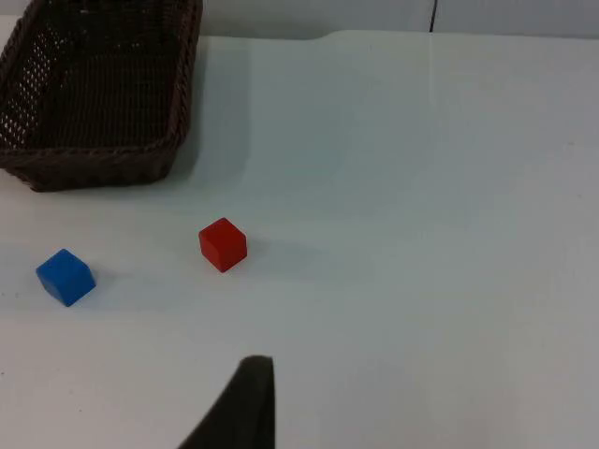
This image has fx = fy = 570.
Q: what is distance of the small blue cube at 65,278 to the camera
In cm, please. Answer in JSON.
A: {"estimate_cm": 45.7}
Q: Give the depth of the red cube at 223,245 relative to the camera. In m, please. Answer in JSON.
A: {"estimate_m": 0.476}
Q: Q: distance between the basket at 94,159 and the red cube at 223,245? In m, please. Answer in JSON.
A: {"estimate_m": 0.139}
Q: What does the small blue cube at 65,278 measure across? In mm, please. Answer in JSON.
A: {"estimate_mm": 37}
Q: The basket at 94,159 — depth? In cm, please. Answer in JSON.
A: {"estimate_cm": 50.0}
